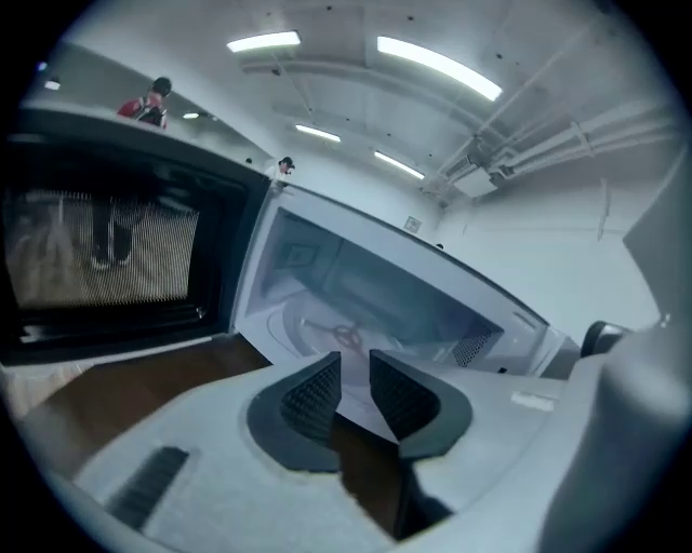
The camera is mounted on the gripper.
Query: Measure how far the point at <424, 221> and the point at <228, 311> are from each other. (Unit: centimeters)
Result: 586.1 cm
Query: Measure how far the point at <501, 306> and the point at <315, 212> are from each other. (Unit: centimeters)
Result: 20.3 cm
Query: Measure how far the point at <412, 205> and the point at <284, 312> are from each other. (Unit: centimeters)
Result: 562.9 cm
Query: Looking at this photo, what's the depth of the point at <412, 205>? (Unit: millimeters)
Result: 4925 mm
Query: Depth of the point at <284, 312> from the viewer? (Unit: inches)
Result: 10.9 in
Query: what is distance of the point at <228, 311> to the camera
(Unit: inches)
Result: 7.6 in
